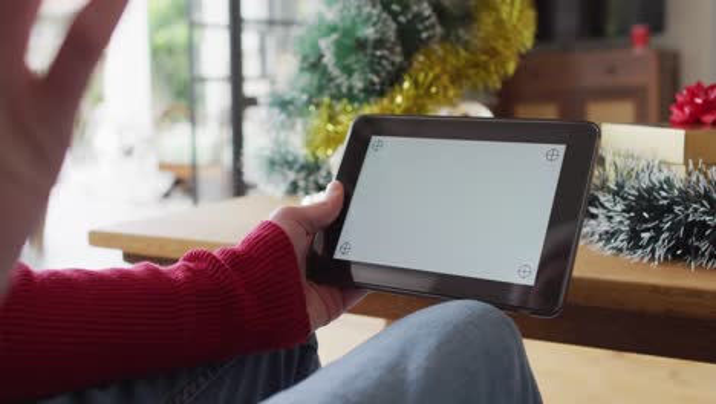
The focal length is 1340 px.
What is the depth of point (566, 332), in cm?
98.2
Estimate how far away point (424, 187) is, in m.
0.936
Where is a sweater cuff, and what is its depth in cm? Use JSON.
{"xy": [271, 285], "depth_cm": 94.5}
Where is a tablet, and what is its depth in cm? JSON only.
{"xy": [459, 210], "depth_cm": 91.1}
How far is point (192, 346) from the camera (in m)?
0.907
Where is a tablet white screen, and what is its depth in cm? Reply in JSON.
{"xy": [453, 207], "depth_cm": 91.5}
